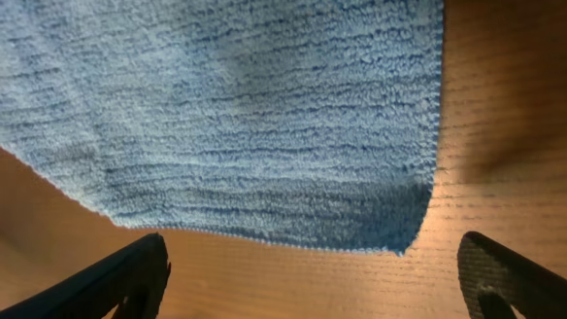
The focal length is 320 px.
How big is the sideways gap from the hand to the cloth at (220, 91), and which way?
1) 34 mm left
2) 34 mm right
1)

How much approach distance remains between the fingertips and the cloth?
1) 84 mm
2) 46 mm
2)

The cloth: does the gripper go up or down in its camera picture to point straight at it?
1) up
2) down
1)

